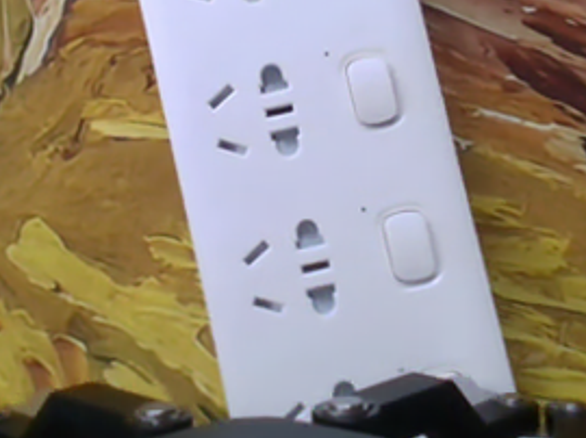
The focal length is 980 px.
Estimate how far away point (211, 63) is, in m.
0.252
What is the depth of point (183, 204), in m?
0.277
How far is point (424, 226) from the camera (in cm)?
25.0
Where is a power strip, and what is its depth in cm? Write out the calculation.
Position in the image: (307, 124)
Edge pixels: (175, 159), (444, 100)
Apparent size = √((444 − 175)² + (159 − 100)²) = 275 px
Actual size ≈ 7.1 cm
Distance = focal length × actual size / apparent size = 980 × 7.1 / 275 = 25.3 cm
